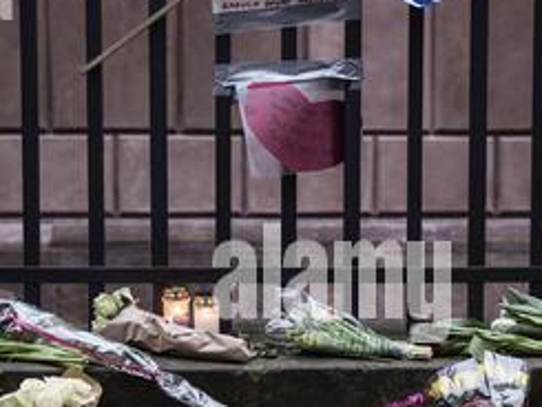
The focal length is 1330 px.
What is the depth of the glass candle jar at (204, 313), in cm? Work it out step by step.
Endpoints: (205, 294), (205, 330)
Actual size ≈ 13.2 cm
Size in the image = 330 − 294 = 36 px
Depth = focal length × actual size / size in the image = 1330 × 13.2 / 36 = 487.7 cm
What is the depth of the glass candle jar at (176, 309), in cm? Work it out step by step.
Endpoints: (176, 287), (176, 324)
Actual size ≈ 13.3 cm
Size in the image = 324 − 287 = 37 px
Depth = focal length × actual size / size in the image = 1330 × 13.3 / 37 = 478.1 cm
